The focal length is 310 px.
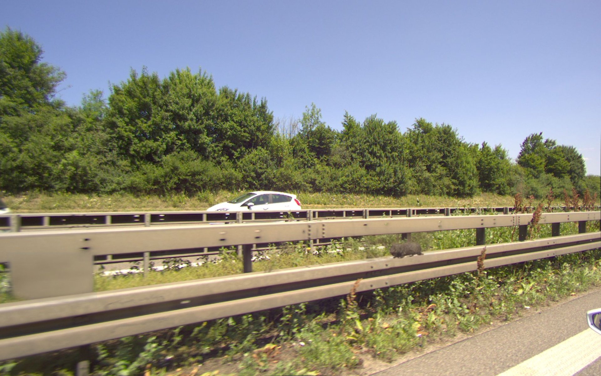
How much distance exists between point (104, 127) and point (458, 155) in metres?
41.4

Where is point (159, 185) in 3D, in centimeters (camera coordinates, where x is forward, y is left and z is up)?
(2427, 1127, 32)

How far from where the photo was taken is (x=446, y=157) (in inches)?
1656

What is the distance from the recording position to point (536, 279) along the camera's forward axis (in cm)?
513

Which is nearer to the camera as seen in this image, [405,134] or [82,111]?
[82,111]

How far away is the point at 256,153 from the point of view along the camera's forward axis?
91.1 ft

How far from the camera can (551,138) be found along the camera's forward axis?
58.5m

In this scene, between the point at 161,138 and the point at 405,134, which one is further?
the point at 405,134

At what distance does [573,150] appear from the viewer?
60382 mm

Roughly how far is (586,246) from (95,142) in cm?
2713

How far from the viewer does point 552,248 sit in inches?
217

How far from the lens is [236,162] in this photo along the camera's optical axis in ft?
92.4

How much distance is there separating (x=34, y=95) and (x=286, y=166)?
1972 centimetres

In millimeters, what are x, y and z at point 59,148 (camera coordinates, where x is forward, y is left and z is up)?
(22232, 17579, 2931)

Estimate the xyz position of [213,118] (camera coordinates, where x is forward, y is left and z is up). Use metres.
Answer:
(26.91, 7.84, 6.01)

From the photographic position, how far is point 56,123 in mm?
21064

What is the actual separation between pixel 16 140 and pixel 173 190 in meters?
13.0

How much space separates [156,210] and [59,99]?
26235 mm

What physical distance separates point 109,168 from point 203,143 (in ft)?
23.9

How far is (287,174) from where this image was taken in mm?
28939

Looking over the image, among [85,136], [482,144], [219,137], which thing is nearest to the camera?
[85,136]

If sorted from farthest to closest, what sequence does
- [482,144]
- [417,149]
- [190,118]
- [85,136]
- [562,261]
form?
[482,144]
[417,149]
[190,118]
[85,136]
[562,261]
